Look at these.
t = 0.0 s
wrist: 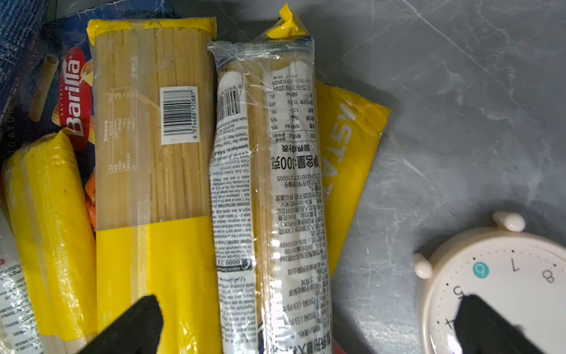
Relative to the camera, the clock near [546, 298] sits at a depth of 197 millimetres.
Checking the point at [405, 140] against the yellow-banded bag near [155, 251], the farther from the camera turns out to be the point at [405, 140].
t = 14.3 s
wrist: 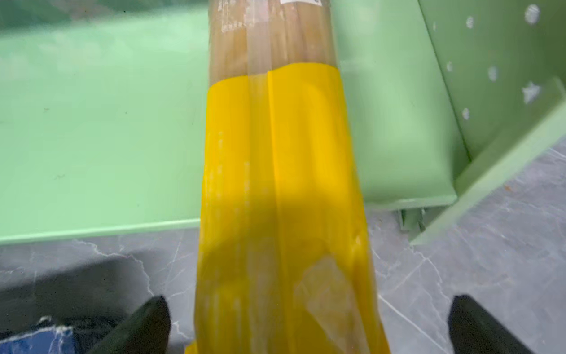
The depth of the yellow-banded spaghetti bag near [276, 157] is 125 millimetres.
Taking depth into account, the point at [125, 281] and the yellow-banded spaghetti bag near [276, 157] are 230 millimetres apart.
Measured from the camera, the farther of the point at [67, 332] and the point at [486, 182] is the point at [67, 332].
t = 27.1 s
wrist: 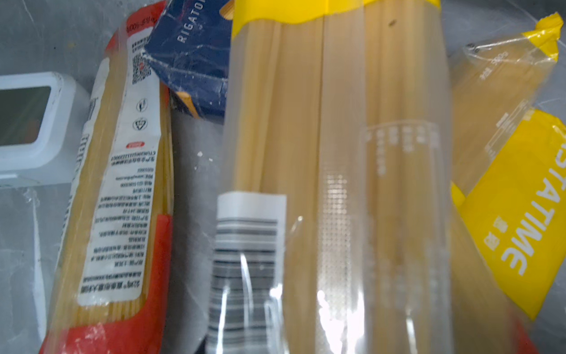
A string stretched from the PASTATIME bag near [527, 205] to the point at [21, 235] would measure 374 millimetres.
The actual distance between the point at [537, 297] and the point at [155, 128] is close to 279 millimetres.
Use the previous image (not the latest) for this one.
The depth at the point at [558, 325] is 222 millimetres.
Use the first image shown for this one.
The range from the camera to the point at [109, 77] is 212 millimetres.
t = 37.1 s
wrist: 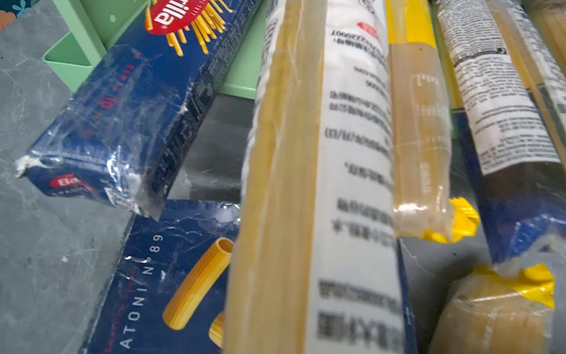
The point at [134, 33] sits 190 millimetres from the camera.
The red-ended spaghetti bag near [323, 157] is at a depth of 78 millimetres.
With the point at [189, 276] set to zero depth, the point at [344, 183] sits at -151 millimetres.
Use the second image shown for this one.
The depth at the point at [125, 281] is 288 millimetres.
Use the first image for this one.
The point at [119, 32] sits 214 millimetres from the camera.
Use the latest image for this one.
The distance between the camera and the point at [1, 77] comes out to 418 millimetres.
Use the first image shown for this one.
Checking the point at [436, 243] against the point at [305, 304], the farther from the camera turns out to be the point at [436, 243].
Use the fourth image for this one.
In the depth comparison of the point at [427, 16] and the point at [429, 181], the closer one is the point at [429, 181].
